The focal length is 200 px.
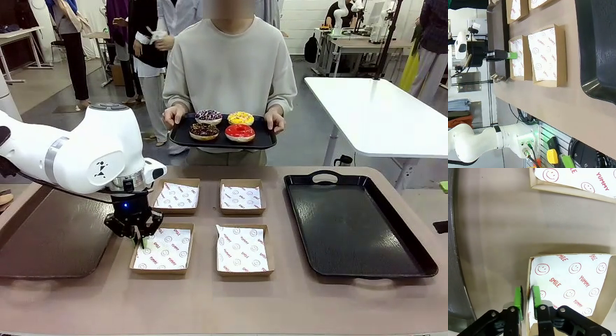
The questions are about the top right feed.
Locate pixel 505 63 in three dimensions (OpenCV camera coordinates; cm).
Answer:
(-10.6, -8.5, 83.1)

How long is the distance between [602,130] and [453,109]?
4239 millimetres

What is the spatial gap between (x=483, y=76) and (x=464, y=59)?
3.923m

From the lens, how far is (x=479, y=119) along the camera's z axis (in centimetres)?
445.2

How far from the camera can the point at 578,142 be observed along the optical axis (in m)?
0.652

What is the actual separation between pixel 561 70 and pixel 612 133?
0.190 metres

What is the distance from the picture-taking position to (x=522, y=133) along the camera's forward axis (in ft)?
3.204

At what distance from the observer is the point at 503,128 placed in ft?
3.241

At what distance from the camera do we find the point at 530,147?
0.966 meters

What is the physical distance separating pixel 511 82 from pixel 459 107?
3.724m

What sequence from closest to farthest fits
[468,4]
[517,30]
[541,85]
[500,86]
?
[541,85], [517,30], [500,86], [468,4]

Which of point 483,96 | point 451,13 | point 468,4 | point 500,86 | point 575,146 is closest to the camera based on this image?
point 575,146

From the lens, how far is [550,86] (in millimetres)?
507

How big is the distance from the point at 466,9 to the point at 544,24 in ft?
13.093

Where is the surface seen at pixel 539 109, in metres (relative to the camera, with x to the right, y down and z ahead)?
(0.024, 0.076, 0.622)

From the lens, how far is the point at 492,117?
4.539 metres

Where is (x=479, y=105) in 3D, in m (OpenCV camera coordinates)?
(-1.163, 0.482, 4.450)

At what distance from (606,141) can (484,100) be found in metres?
4.303

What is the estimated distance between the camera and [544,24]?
55.1 cm

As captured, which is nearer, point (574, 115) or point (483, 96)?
point (574, 115)

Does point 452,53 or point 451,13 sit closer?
point 452,53

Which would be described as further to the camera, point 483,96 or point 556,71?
point 483,96

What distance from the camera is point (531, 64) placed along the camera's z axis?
2.163 ft
